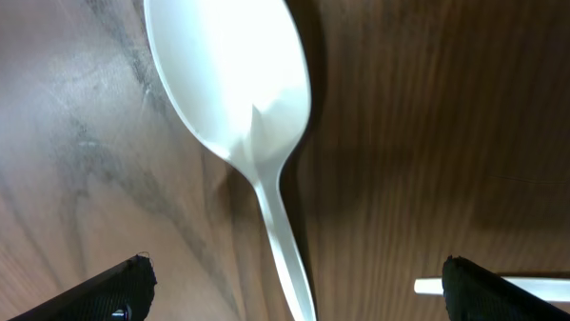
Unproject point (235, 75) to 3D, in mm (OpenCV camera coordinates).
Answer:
(-14, -24, 87)

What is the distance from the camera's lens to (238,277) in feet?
0.447

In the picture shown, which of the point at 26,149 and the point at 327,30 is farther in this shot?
the point at 26,149

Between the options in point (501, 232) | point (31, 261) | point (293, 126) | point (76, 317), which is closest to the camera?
point (76, 317)

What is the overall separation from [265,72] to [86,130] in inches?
2.51

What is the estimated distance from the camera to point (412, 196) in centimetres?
10.6

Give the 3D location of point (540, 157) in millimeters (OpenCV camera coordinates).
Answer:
(81, -1, 95)

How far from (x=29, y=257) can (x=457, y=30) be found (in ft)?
0.613

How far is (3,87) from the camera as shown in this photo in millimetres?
97

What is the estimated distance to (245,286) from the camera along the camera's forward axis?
0.139 meters

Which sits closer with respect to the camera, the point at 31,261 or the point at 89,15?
the point at 89,15

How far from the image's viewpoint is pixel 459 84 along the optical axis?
85 mm

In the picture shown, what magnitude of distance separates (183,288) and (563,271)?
16.3 centimetres

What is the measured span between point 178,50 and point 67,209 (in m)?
0.084

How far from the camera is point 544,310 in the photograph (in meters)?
0.059

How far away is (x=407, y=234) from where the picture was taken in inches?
4.55

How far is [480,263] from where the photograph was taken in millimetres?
121

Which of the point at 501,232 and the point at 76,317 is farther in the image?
the point at 501,232

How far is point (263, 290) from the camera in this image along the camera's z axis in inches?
5.51

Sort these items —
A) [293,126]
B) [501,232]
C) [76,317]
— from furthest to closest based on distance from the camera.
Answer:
[501,232] → [293,126] → [76,317]

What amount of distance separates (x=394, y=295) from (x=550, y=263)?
0.062 metres

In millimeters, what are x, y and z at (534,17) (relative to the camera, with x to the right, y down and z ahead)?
(63, -36, 75)

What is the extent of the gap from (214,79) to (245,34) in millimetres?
15
